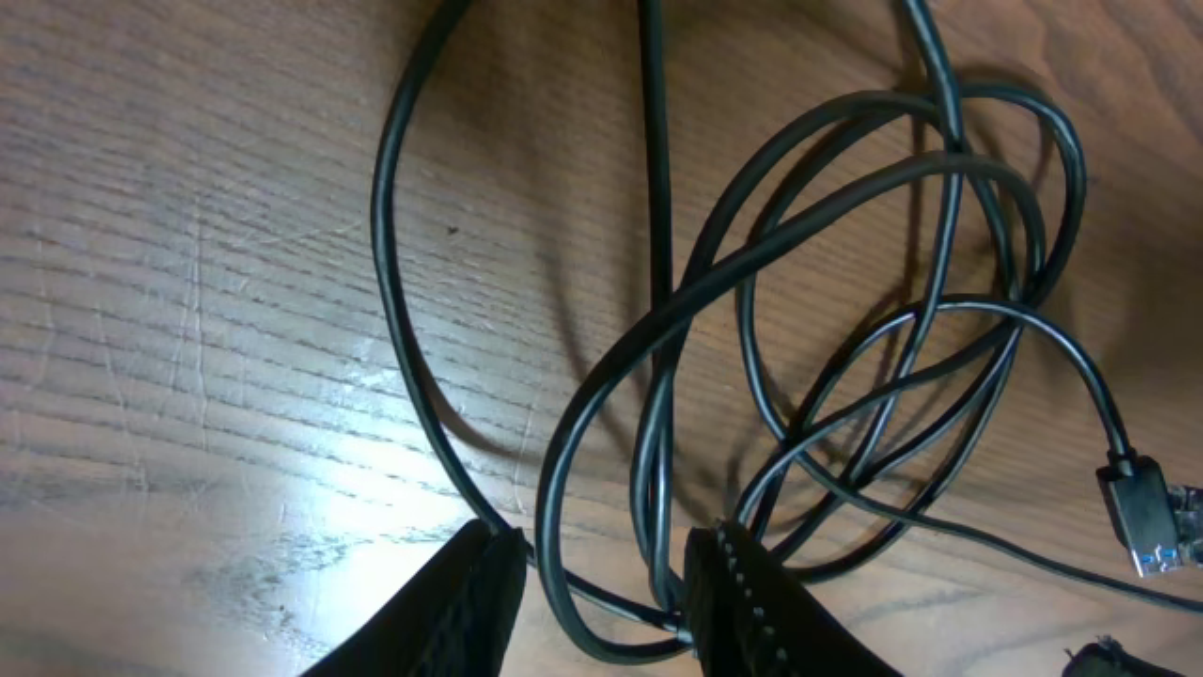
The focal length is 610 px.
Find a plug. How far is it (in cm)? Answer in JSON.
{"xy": [1134, 488], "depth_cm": 19.5}
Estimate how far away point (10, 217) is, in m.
0.126
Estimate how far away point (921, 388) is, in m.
0.211
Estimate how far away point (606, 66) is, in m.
0.145
